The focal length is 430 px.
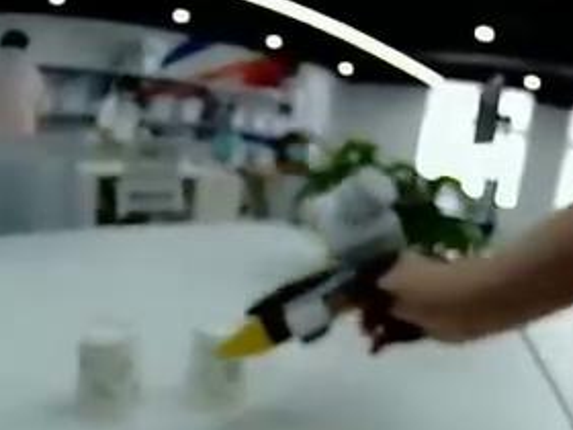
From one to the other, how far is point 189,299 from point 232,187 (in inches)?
103.95

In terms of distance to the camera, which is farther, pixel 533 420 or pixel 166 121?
pixel 166 121

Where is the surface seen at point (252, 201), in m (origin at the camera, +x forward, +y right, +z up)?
(3.804, -0.289, 0.118)

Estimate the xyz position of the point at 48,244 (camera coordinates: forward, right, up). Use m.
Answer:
(0.890, -0.540, -0.044)

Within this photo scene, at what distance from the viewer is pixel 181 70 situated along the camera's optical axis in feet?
17.530

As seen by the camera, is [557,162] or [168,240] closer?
[168,240]

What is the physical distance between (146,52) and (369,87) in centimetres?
326.6

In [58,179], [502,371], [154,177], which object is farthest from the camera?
[154,177]

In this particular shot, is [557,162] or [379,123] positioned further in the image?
[379,123]

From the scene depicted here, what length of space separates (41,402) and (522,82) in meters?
5.836

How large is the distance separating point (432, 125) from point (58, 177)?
5474 millimetres

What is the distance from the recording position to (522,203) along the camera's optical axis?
4861 millimetres

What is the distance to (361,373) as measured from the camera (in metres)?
0.526

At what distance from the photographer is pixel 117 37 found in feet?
15.694

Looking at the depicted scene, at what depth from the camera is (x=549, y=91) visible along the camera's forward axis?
466.0cm

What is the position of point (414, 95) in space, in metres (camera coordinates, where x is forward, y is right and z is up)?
(5.951, 1.815, 1.781)

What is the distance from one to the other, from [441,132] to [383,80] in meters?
1.251

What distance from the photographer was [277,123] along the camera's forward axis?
6.228 m

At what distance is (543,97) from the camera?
4719 mm

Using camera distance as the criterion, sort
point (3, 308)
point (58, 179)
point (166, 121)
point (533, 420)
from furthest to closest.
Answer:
point (166, 121), point (58, 179), point (3, 308), point (533, 420)

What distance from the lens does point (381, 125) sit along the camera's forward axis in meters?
6.276

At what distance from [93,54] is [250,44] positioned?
219.0 cm

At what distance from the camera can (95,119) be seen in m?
4.709
